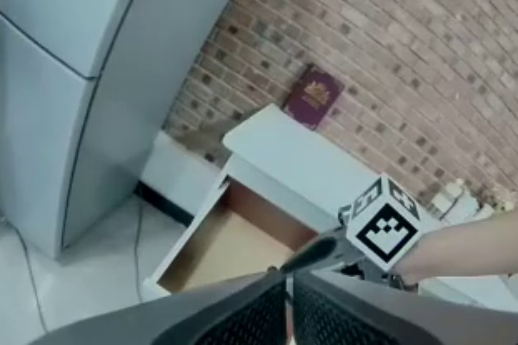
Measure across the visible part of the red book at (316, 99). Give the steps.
Real size ~ 16.0 cm
Edges: (294, 85), (329, 108)
Size in pixels = sqrt((329 - 294)**2 + (108 - 85)**2) = 42 px
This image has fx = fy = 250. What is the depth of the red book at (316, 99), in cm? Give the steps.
Depth = focal length * real size / size in pixels = 250 * 16.0 / 42 = 95.2 cm
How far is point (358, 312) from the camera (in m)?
0.06
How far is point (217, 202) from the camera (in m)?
0.55
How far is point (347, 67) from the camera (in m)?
0.95
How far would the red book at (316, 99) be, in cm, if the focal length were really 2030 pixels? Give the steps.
Depth = focal length * real size / size in pixels = 2030 * 16.0 / 42 = 773.3 cm
